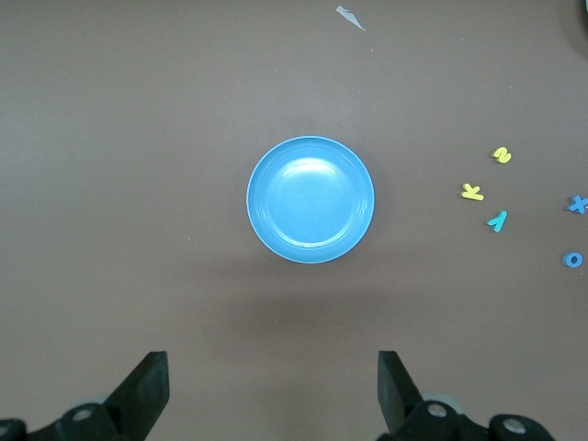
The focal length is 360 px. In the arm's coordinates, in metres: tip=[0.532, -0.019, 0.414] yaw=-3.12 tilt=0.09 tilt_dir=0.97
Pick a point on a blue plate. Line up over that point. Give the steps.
Blue plate: pixel (310, 188)
Spot straight below the gripper: (304, 221)
Error right in the picture ≈ 0.011 m
Error up in the picture ≈ 0.051 m
Picture right, in the arm's axes = (cos(yaw), sin(yaw)) = (cos(-3.12), sin(-3.12)) = (-1.000, -0.022)
Picture up, in the arm's axes = (-sin(yaw), cos(yaw)) = (0.022, -1.000)
Move = error right * picture right + error up * picture up = 0.011 * (-1.000, -0.022) + 0.051 * (0.022, -1.000) = (-0.010, -0.051) m
Target = tip + move = (0.532, -0.019) + (-0.010, -0.051) = (0.522, -0.070) m
Length of the move = sqrt((-0.010)^2 + (-0.051)^2) = 0.052 m
Already lined up (within 0.02 m)? 0.052 >= 0.02, so no
